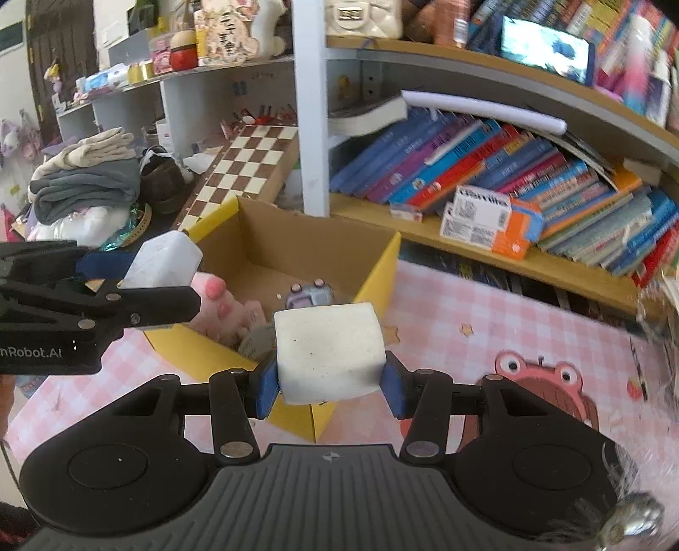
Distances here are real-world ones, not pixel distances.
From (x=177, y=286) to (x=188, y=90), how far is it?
0.72 m

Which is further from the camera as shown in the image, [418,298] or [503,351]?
[418,298]

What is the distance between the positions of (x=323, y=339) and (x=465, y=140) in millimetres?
430

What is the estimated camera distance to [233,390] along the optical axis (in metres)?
0.08

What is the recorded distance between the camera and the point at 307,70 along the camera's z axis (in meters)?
0.37

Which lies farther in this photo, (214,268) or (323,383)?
(214,268)

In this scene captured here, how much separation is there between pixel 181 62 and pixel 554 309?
2.682 feet

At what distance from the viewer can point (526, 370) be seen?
0.33m

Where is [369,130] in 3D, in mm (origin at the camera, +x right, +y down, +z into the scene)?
(62, -229, 438)

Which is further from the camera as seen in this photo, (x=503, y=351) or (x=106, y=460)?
(x=503, y=351)

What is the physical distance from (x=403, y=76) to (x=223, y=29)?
0.38 metres

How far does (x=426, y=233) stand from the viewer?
1.601 ft

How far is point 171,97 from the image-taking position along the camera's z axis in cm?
58.2

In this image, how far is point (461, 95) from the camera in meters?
0.52

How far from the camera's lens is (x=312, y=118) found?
0.42 meters

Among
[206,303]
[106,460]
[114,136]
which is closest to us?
[106,460]

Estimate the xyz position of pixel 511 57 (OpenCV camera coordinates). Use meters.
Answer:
(0.245, -0.300, 0.290)

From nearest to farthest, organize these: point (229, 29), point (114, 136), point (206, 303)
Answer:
point (206, 303), point (229, 29), point (114, 136)

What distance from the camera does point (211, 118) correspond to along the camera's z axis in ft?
2.36

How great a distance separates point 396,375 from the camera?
0.11 metres

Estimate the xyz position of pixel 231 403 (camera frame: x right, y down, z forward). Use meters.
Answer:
(-0.025, 0.032, 0.075)

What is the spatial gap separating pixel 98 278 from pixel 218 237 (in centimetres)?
26.0

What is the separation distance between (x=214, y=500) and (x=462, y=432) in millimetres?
315
